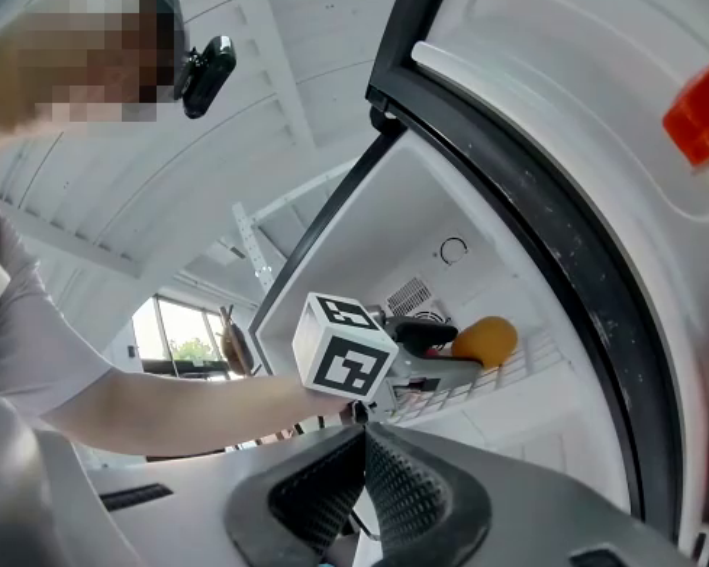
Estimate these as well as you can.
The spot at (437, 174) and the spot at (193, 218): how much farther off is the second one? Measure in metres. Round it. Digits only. 1.46
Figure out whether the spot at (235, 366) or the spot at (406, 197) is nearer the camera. spot at (406, 197)
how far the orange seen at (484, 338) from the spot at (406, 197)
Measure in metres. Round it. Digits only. 0.18
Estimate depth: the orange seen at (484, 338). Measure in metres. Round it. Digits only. 0.22
